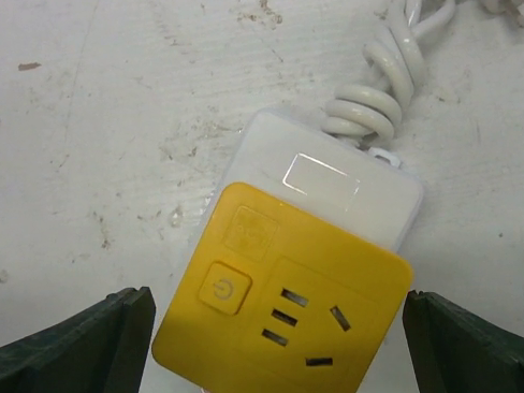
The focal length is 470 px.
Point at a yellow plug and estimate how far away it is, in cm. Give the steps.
Pixel: (291, 291)
Endpoints: (187, 269), (372, 358)
Size in the image = √((372 - 187)² + (358 - 269)²) = 205 px
True size ≈ 5.8 cm
Distance = focal length × true size / size in the image = 470 × 5.8 / 205 = 13.3 cm
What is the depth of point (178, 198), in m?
0.229
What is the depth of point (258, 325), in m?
0.132
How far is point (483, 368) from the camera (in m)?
0.093
